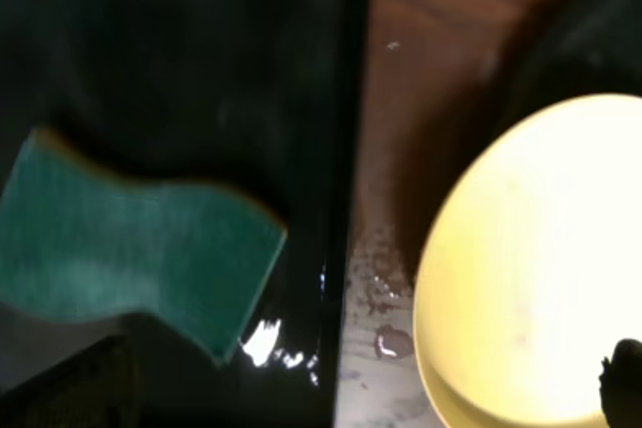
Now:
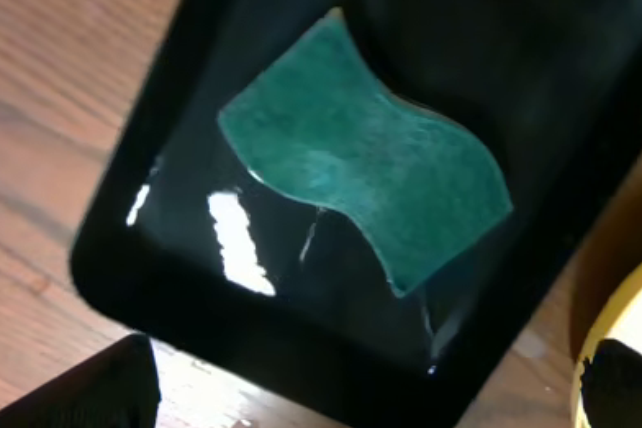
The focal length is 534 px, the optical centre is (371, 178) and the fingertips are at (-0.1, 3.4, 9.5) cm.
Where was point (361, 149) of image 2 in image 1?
[111, 249]
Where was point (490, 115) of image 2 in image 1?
[236, 157]
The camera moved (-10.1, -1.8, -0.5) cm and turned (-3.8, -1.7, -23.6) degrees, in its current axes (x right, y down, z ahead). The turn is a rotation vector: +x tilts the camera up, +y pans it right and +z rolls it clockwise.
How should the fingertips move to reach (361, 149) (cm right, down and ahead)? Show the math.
Same point in image 1: (111, 249)
Lens distortion: small
Corrected for the turn = (111, 249) rotated by (3.8, 1.7, 23.6) degrees = (131, 108)
Disparity in x = 131 - 361 = -230 px
Pixels from centre = 131 - 371 = -240 px
Depth = (focal length * move right - pixels from centre * move ahead) / disparity = (534 * (-10.1) - (-240) * (-0.5)) / (-230) = (-5393.4 - 120) / (-230) = -5513.4 / (-230) = 24.0 cm
Right of the camera = (x - centre x) * depth / focal length = (361 - 371) * 24.0 / 534 = -0.4 cm
Down from the camera = (y - centre y) * depth / focal length = (149 - 178) * 24.0 / 534 = -1.3 cm
Offset = (right, down, depth) - fingertips = (-0.4, -1.3, 24.0) - (-0.1, 3.4, 9.5) = (-0.3, -4.7, 14.5) cm
Between the fingers? no
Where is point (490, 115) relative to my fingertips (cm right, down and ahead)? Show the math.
Same point in image 1: (236, 157)
Lens distortion: small
Corrected for the turn = (236, 157) rotated by (3.8, 1.7, 23.6) degrees = (278, 73)
Disparity in x = 278 - 490 = -212 px
Pixels from centre = 278 - 371 = -93 px
Depth = (focal length * move right - pixels from centre * move ahead) / disparity = (534 * (-10.1) - (-93) * (-0.5)) / (-212) = (-5393.4 - 46.5) / (-212) = -5439.9 / (-212) = 25.7 cm
Right of the camera = (x - centre x) * depth / focal length = (490 - 371) * 25.7 / 534 = 5.7 cm
Down from the camera = (y - centre y) * depth / focal length = (115 - 178) * 25.7 / 534 = -3.0 cm
Offset = (right, down, depth) - fingertips = (5.7, -3.0, 25.7) - (-0.1, 3.4, 9.5) = (5.8, -6.4, 16.2) cm
Between the fingers? no
